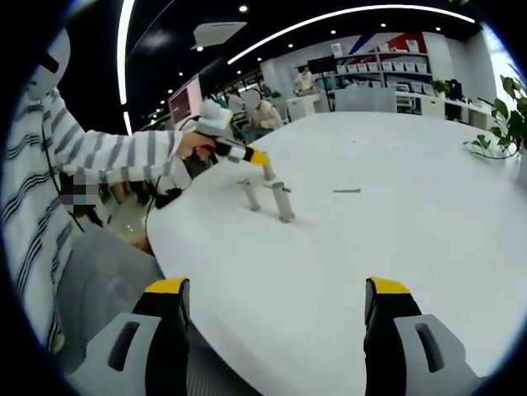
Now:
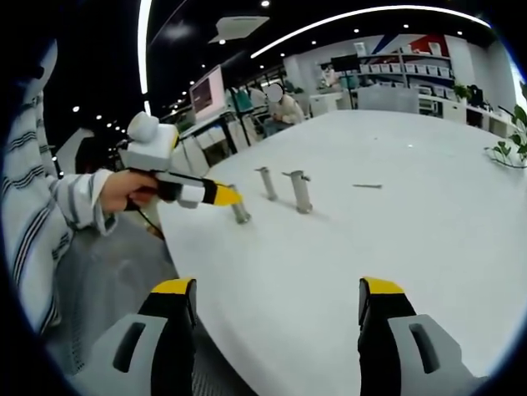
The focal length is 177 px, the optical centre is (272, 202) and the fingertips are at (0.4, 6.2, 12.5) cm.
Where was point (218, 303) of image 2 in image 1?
[212, 310]
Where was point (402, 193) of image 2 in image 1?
[383, 195]
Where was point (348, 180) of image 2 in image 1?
[328, 186]
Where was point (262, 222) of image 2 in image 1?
[246, 233]
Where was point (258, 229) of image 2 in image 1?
[244, 239]
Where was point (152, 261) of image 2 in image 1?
[143, 276]
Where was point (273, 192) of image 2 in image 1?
[256, 203]
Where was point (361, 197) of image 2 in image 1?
[343, 202]
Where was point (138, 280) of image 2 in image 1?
[133, 295]
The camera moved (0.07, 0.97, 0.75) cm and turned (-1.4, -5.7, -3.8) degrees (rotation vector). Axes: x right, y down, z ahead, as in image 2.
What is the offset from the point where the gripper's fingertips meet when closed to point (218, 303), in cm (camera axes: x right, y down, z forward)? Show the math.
Same point in image 1: (212, 310)
Lens distortion: too large to triangulate
Estimated depth ≈ 17.8 cm
Right of the camera ≈ -6.4 cm
Down from the camera ≈ 11.9 cm
Offset = (right, down, depth) - fingertips = (-6.4, 11.9, 17.8) - (0.4, 6.2, 12.5) = (-6.8, 5.7, 5.3) cm
Between the fingers? no
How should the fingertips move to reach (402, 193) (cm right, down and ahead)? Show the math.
Same point in image 1: (383, 195)
Lens distortion: too large to triangulate
Estimated depth ≈ 23.4 cm
Right of the camera ≈ 21.4 cm
Down from the camera ≈ -1.5 cm
Offset = (right, down, depth) - fingertips = (21.4, -1.5, 23.4) - (0.4, 6.2, 12.5) = (21.0, -7.7, 10.9) cm
Between the fingers? no
